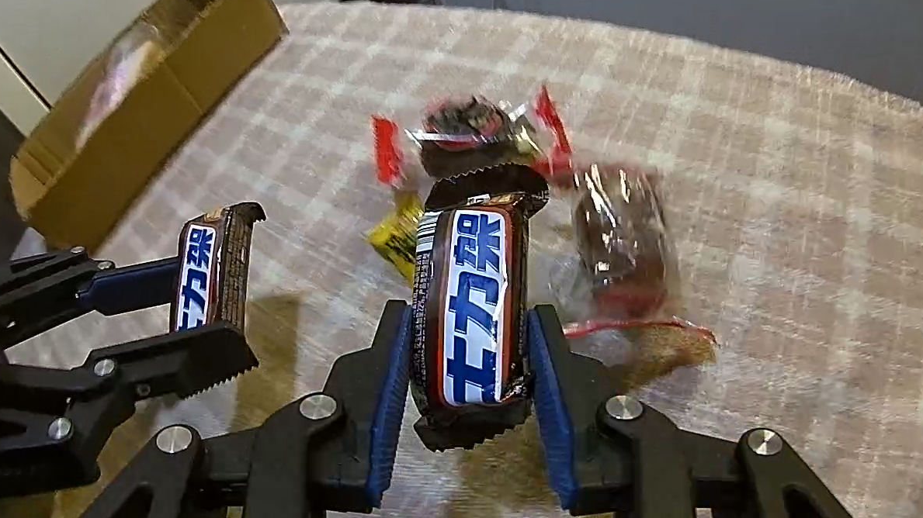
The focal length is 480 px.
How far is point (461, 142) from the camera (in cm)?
19.4
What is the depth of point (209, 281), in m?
0.150
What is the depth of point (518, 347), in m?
0.107
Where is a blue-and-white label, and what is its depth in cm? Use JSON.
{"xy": [476, 295], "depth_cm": 11.2}
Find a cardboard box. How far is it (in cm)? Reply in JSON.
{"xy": [217, 22], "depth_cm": 29.9}
